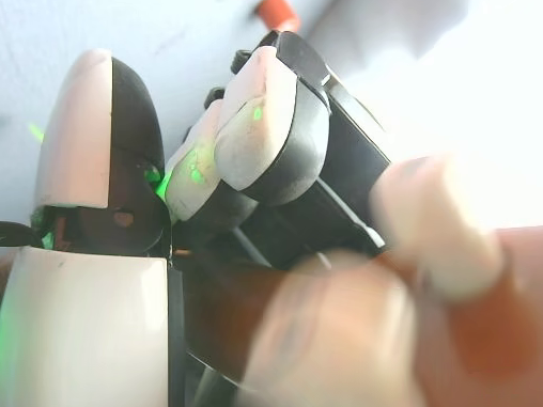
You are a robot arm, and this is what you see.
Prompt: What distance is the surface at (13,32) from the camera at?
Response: approximately 0.233 metres

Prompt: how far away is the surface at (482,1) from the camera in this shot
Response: approximately 0.315 metres

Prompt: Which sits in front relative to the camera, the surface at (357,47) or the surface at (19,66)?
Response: the surface at (19,66)

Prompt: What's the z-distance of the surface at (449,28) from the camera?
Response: approximately 0.348 metres

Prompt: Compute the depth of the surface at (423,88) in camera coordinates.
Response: approximately 0.399 metres

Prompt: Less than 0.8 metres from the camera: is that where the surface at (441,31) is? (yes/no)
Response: yes

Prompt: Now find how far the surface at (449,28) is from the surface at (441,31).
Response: approximately 0.008 metres

